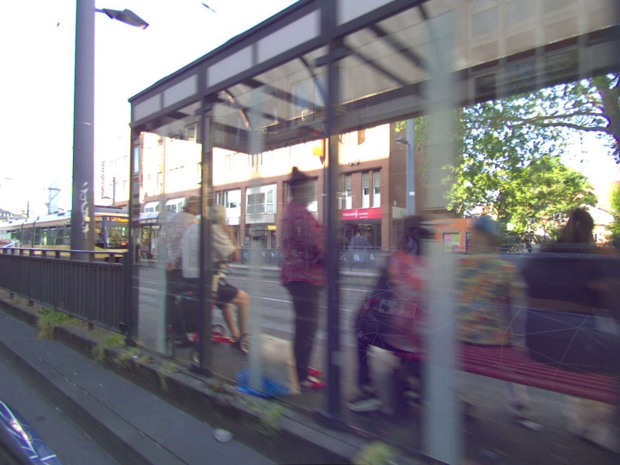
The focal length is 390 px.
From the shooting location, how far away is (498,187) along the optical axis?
16.0 metres

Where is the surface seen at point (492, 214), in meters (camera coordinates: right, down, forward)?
(0.97, -0.09, 2.01)

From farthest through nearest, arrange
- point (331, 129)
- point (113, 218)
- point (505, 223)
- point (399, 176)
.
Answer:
point (399, 176)
point (113, 218)
point (331, 129)
point (505, 223)

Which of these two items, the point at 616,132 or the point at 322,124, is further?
the point at 616,132

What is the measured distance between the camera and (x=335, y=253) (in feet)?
8.62

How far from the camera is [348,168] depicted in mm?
2195

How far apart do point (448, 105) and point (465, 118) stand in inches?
5.6

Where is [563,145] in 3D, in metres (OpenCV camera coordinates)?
(13.00, -4.33, 19.35)

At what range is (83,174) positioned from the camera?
5.74 m

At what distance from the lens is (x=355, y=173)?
2112 mm

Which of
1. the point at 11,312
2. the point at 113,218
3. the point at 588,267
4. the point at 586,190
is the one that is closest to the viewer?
the point at 588,267

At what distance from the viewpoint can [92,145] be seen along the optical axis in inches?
230

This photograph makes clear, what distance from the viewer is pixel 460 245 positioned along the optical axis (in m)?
1.81

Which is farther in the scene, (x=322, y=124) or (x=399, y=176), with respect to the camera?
(x=399, y=176)

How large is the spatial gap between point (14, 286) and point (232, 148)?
222 inches

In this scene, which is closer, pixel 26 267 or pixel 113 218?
pixel 26 267

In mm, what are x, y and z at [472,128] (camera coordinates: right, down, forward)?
(739, -462, 1731)

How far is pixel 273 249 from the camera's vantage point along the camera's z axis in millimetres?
2714

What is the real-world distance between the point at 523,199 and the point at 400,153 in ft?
30.5

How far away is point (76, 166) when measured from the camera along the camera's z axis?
5688mm

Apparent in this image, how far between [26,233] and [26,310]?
29335 millimetres

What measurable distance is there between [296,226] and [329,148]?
65 centimetres

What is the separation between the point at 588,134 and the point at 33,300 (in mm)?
24049
